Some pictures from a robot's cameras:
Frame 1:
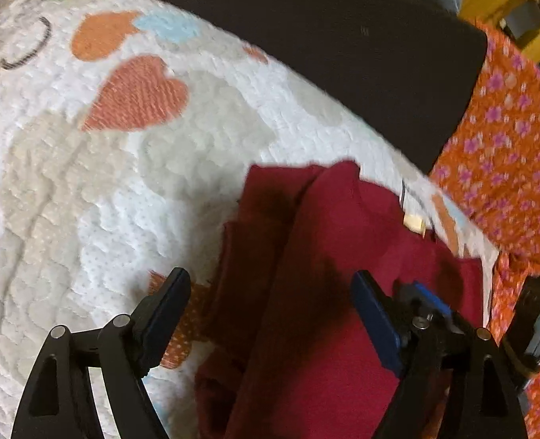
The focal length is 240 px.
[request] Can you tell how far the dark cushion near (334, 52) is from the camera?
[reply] About 10.5 in.
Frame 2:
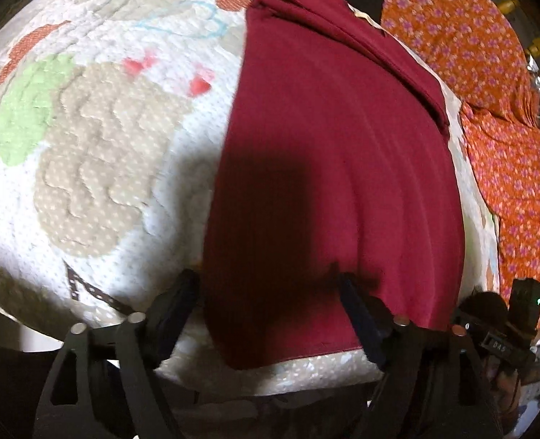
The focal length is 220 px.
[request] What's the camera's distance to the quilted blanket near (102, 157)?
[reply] About 3.6 in.
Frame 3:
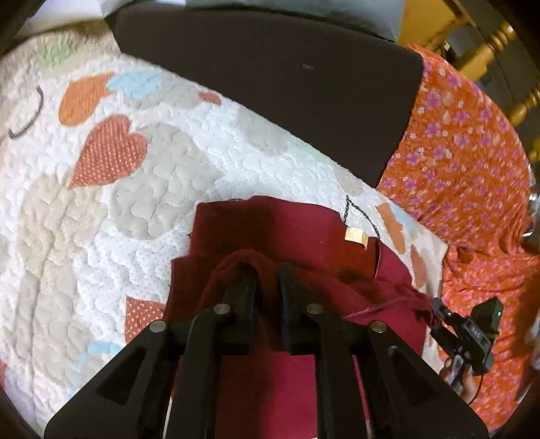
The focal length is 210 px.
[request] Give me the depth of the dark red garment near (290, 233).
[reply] About 8.2 in.
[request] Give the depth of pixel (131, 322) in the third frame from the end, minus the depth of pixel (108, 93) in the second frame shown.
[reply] -1.0 in.
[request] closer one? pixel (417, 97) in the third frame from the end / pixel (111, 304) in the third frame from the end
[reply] Pixel (111, 304) in the third frame from the end.
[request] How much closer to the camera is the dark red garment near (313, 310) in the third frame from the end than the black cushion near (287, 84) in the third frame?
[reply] 5.5 in.
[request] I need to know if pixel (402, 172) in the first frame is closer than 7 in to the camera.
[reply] Nope.
